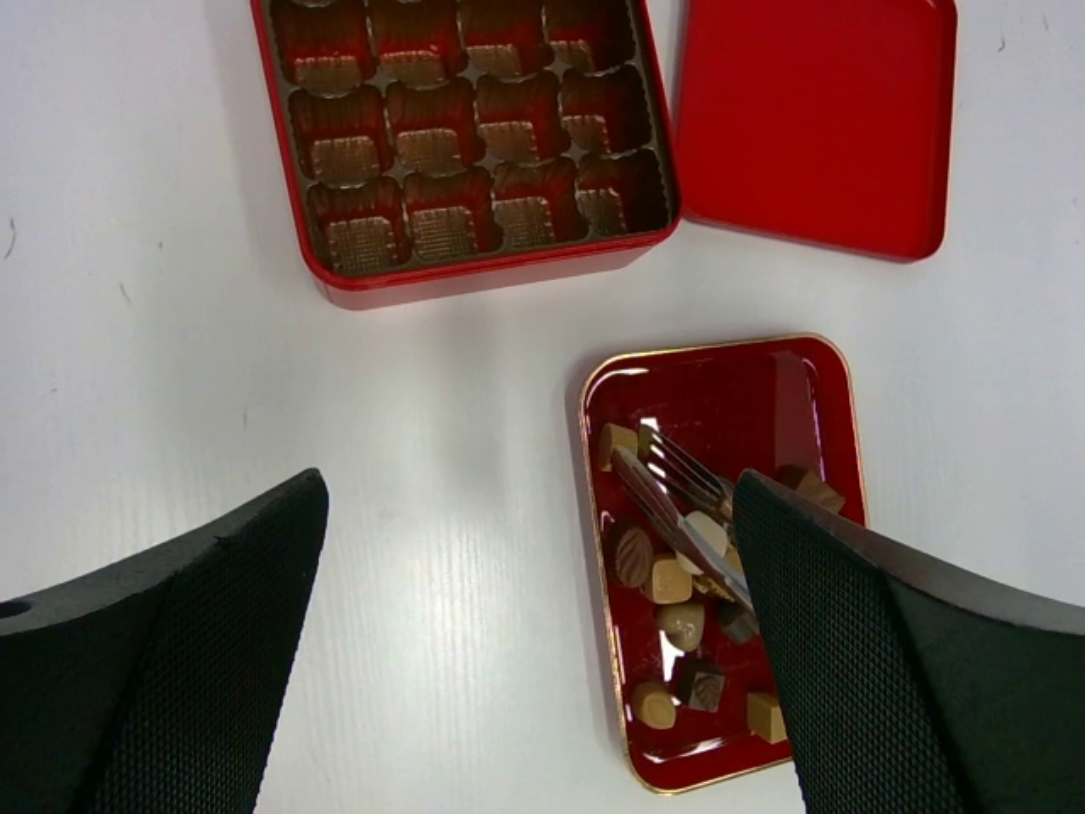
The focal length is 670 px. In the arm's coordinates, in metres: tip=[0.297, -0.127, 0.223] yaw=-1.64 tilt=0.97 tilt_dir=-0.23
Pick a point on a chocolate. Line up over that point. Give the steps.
Chocolate: at (670, 580)
Spot straight below the gripper: (444, 476)
Gap right in the image: about 0.123 m
Gap up in the image: about -0.058 m
Image right, in the arm's axes = (cos(yaw), sin(yaw)) = (cos(-1.64), sin(-1.64)) = (-0.069, -0.998)
Image up, in the arm's axes = (-sin(yaw), cos(yaw)) = (0.998, -0.069)
Move = gap right * image right + gap up * image up = 0.123 * (-0.069, -0.998) + (-0.058) * (0.998, -0.069) = (-0.066, -0.119) m
Target = tip + move = (0.297, -0.127) + (-0.066, -0.119) = (0.231, -0.246) m
Length of the move = sqrt((-0.066)^2 + (-0.119)^2) = 0.136 m
Already lined up (within 0.02 m)? 0.136 >= 0.02, so no
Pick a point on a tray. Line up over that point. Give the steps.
Tray: at (746, 389)
Spot straight below the gripper: (444, 476)
Gap right in the image: about 0.175 m
Gap up in the image: about 0.049 m
Image right, in the arm's axes = (cos(yaw), sin(yaw)) = (cos(-1.64), sin(-1.64)) = (-0.069, -0.998)
Image up, in the arm's axes = (-sin(yaw), cos(yaw)) = (0.998, -0.069)
Move = gap right * image right + gap up * image up = 0.175 * (-0.069, -0.998) + 0.049 * (0.998, -0.069) = (0.037, -0.178) m
Target = tip + move = (0.297, -0.127) + (0.037, -0.178) = (0.334, -0.305) m
Length of the move = sqrt(0.037^2 + (-0.178)^2) = 0.182 m
Already lined up (within 0.02 m)? 0.182 >= 0.02, so no
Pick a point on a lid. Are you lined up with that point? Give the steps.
Lid: at (816, 119)
Spot straight below the gripper: (444, 476)
Gap right in the image: about 0.223 m
Gap up in the image: about 0.215 m
Image right, in the arm's axes = (cos(yaw), sin(yaw)) = (cos(-1.64), sin(-1.64)) = (-0.069, -0.998)
Image up, in the arm's axes = (-sin(yaw), cos(yaw)) = (0.998, -0.069)
Move = gap right * image right + gap up * image up = 0.223 * (-0.069, -0.998) + 0.215 * (0.998, -0.069) = (0.199, -0.237) m
Target = tip + move = (0.297, -0.127) + (0.199, -0.237) = (0.496, -0.364) m
Length of the move = sqrt(0.199^2 + (-0.237)^2) = 0.309 m
Lined up (within 0.02 m)? 0.309 >= 0.02, so no
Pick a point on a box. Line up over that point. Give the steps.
Box: at (490, 272)
Spot straight below the gripper: (444, 476)
Gap right in the image: about 0.016 m
Gap up in the image: about 0.095 m
Image right, in the arm's axes = (cos(yaw), sin(yaw)) = (cos(-1.64), sin(-1.64)) = (-0.069, -0.998)
Image up, in the arm's axes = (-sin(yaw), cos(yaw)) = (0.998, -0.069)
Move = gap right * image right + gap up * image up = 0.016 * (-0.069, -0.998) + 0.095 * (0.998, -0.069) = (0.094, -0.023) m
Target = tip + move = (0.297, -0.127) + (0.094, -0.023) = (0.391, -0.150) m
Length of the move = sqrt(0.094^2 + (-0.023)^2) = 0.097 m
Already lined up (within 0.02 m)? 0.097 >= 0.02, so no
